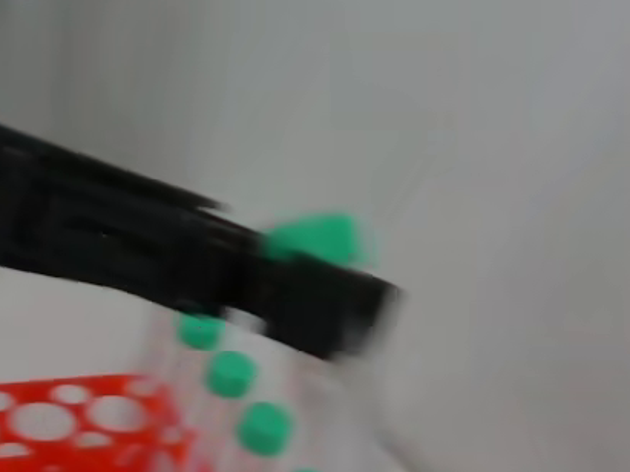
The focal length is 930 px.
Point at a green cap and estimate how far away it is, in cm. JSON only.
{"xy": [265, 422], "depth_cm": 34.1}
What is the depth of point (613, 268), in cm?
42.5
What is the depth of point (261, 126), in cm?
65.2
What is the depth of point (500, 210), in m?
0.478
